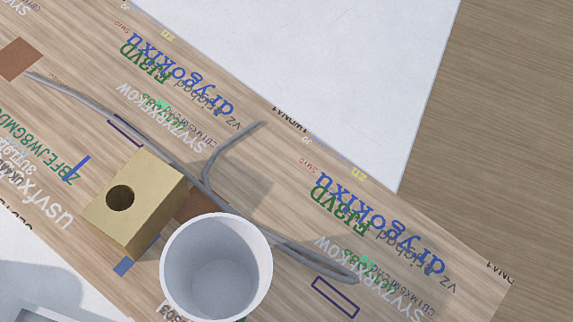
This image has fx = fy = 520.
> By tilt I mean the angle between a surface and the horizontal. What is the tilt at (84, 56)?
~0 degrees
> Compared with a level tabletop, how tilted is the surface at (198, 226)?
~81 degrees
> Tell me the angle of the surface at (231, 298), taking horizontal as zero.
~0 degrees
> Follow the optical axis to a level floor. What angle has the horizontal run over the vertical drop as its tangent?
~25 degrees
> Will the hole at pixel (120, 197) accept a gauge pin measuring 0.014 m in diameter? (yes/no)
yes
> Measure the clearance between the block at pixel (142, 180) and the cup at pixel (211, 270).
~0.039 m
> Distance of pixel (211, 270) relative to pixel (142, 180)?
~0.095 m
